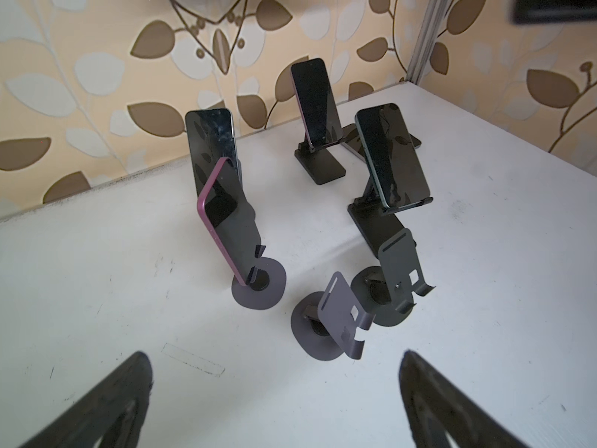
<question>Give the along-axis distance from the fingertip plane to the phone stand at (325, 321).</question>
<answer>around 13.3 cm</answer>
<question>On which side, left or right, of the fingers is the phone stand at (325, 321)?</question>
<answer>right</answer>
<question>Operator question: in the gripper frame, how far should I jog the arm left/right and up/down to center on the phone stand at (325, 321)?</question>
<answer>right 5.5 cm and down 12.0 cm</answer>
